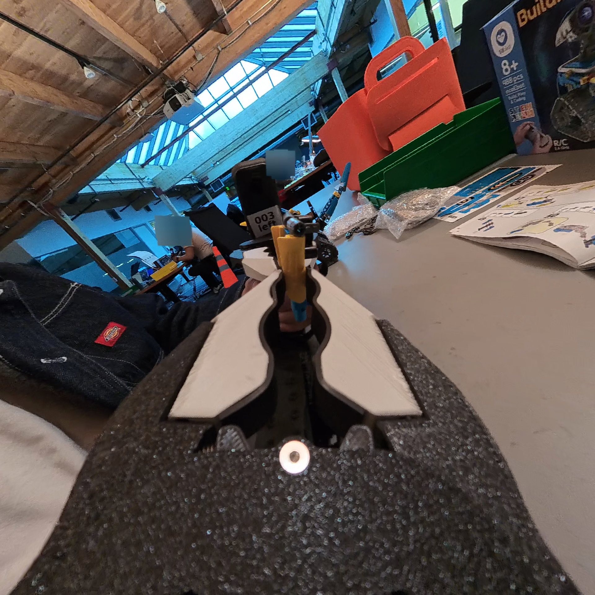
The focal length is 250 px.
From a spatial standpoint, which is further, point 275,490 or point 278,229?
point 278,229

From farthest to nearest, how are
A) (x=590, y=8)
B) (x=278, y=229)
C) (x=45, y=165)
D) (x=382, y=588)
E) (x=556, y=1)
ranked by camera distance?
(x=45, y=165), (x=556, y=1), (x=590, y=8), (x=278, y=229), (x=382, y=588)

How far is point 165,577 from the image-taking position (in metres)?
0.04

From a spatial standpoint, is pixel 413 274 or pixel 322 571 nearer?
pixel 322 571

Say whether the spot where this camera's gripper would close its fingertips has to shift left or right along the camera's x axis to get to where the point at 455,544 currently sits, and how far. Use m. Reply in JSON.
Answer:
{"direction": "right", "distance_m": 0.026}

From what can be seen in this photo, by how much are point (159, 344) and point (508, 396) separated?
474mm

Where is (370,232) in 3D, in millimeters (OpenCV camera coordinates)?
(164, -146, 564)

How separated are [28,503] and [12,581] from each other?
5.0 cm

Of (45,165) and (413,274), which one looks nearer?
(413,274)

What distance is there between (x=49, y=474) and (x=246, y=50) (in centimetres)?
571.8

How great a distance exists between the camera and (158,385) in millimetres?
71

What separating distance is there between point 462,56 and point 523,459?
166.6 centimetres

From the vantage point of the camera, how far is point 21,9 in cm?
245.3

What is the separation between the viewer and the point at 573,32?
1.019ft

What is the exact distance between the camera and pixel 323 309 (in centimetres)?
10.1

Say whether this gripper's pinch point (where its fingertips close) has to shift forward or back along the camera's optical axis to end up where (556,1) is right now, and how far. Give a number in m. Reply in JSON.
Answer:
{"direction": "forward", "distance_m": 0.156}

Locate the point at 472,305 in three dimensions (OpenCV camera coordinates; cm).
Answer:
(17.5, 0.8, 25.0)

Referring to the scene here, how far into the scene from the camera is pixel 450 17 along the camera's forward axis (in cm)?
451.1

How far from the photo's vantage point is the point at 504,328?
211 mm

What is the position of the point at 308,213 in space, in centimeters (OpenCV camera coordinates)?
(5.8, -44.5, 132.1)

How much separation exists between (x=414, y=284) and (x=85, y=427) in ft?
1.38

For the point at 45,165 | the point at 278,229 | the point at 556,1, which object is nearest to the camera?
the point at 278,229

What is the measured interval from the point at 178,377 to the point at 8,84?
4926 millimetres

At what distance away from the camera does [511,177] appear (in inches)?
16.96

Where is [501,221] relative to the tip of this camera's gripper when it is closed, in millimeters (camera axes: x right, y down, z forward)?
(265, -83, 170)

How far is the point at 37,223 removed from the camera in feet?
16.34

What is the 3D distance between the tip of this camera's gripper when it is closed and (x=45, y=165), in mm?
6347
